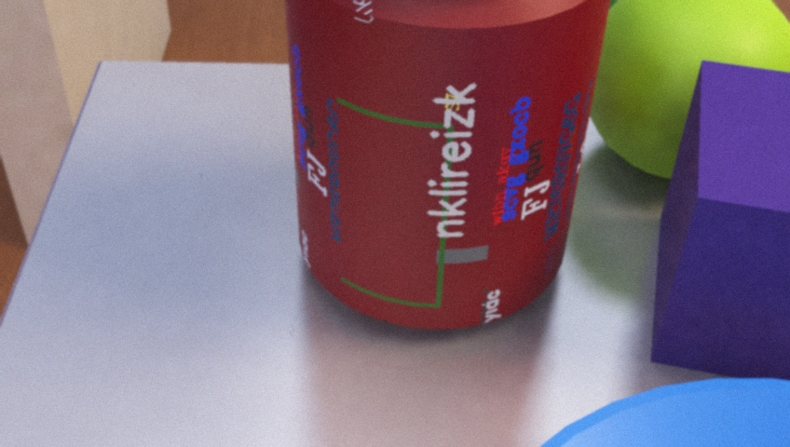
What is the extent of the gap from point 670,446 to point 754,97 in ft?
0.302

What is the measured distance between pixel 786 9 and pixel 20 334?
191.3cm

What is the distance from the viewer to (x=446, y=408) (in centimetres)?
25.9

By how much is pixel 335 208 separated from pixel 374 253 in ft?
0.049

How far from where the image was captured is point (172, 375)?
26.5cm

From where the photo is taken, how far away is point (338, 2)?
215 millimetres

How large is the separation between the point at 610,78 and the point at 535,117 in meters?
0.079

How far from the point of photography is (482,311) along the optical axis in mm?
269

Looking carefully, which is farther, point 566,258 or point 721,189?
point 566,258

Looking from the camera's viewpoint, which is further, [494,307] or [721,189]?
[494,307]

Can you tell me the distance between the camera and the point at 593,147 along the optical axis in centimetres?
33.8

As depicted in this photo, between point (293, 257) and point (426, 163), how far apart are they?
0.078 meters

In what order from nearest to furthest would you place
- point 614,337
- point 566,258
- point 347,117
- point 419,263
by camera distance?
point 347,117 < point 419,263 < point 614,337 < point 566,258

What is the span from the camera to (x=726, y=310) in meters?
0.253

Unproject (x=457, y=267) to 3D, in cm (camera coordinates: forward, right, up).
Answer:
(25.5, 1.6, -1.1)

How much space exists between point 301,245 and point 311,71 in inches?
2.70

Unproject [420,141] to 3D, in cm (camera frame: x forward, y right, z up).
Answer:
(22.9, 0.6, 1.8)

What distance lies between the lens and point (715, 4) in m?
0.292

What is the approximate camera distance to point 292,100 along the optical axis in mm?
258

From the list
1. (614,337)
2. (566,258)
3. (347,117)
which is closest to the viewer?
(347,117)

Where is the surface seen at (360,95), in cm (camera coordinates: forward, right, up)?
(22.6, -0.7, 2.8)

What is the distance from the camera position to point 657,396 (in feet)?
0.771

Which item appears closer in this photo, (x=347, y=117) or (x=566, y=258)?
(x=347, y=117)
